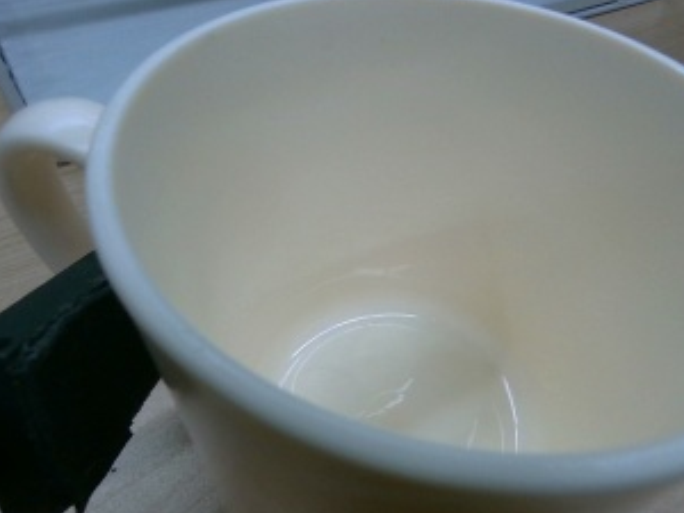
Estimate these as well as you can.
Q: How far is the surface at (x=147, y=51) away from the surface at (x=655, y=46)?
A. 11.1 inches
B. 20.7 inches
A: A.
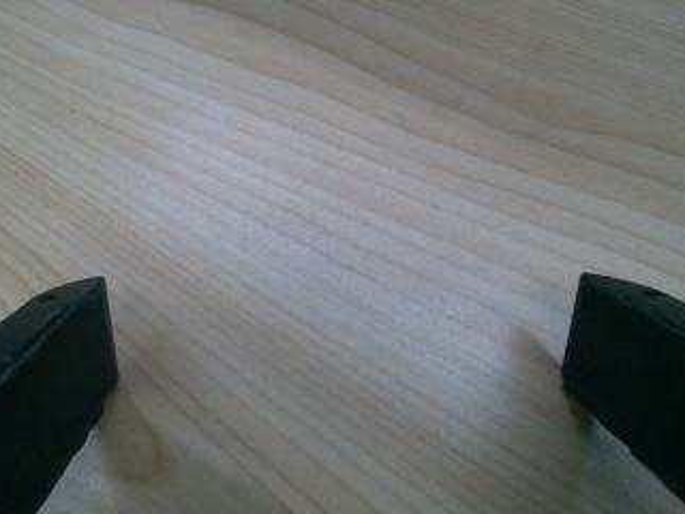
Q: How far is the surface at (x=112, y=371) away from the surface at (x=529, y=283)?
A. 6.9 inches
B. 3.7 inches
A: B.
